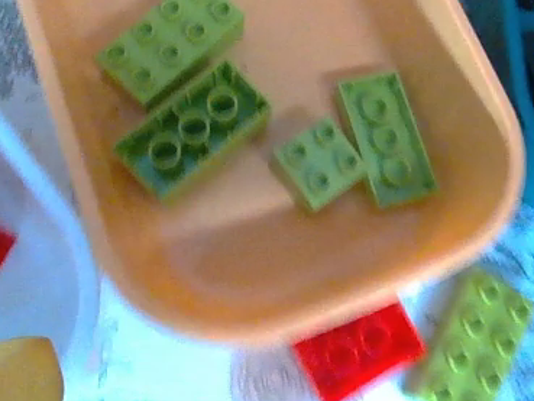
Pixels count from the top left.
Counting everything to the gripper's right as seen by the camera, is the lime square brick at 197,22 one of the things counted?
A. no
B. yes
A

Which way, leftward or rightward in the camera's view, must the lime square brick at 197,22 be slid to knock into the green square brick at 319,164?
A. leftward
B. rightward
B

